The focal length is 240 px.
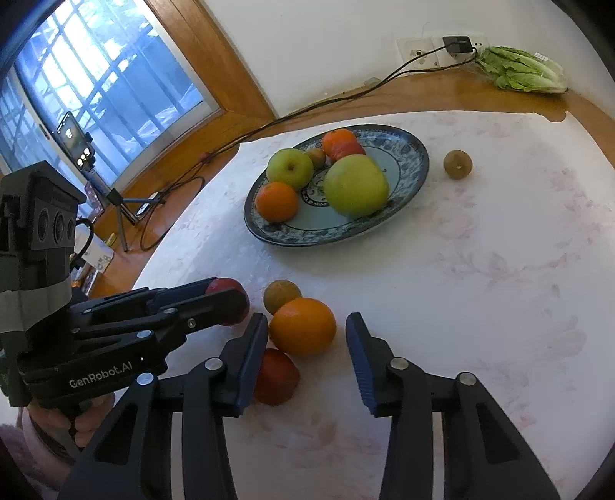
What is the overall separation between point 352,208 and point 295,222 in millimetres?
62

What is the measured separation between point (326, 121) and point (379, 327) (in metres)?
0.36

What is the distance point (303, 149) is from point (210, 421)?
27.2 cm

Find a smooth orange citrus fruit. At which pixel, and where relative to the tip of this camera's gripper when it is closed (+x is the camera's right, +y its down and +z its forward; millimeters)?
(303, 325), offset (-3, -5, -20)

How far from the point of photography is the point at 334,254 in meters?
0.17

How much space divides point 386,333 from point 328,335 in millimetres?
34

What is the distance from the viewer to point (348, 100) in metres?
0.39

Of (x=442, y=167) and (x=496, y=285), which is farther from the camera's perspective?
(x=442, y=167)

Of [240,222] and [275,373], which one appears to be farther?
[240,222]

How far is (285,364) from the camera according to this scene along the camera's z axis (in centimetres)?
11.4

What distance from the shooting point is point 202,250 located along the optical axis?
24.9 cm

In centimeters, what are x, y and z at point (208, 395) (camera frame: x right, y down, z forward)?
(-3.1, 4.3, 6.1)

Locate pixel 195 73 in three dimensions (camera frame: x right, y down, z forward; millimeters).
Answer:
(-254, -417, 365)

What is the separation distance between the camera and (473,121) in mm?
193

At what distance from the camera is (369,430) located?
92 millimetres

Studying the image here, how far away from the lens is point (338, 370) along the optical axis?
11.9 cm

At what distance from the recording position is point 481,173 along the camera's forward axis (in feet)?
0.49

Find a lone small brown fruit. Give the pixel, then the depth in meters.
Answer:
(457, 164), 0.146 meters

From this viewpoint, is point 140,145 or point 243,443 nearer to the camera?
point 243,443
